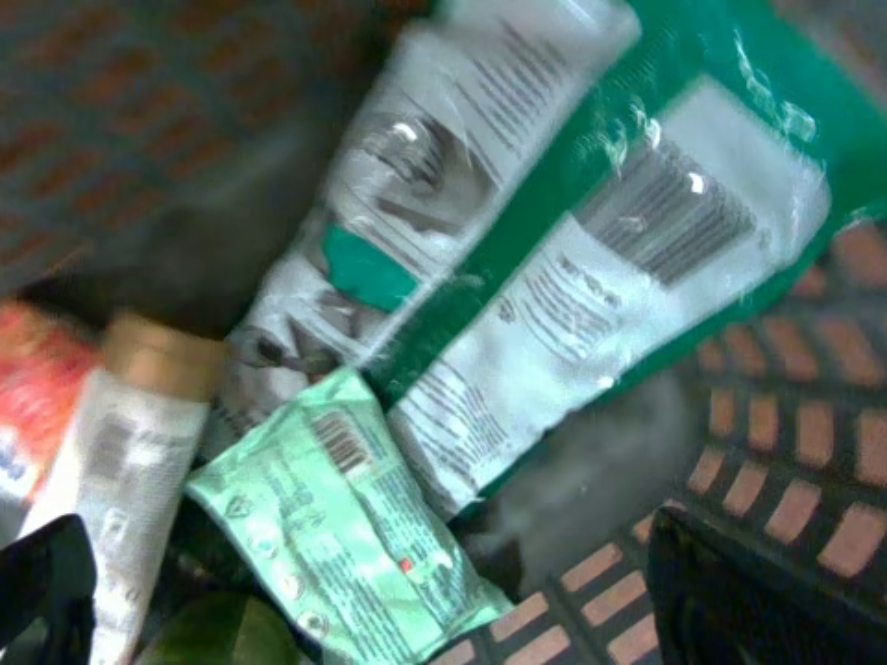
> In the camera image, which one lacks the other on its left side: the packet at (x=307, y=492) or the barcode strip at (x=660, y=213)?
The packet
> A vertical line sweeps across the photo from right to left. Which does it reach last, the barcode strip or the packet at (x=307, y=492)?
The packet
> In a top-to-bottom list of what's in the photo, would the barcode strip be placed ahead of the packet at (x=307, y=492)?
Yes
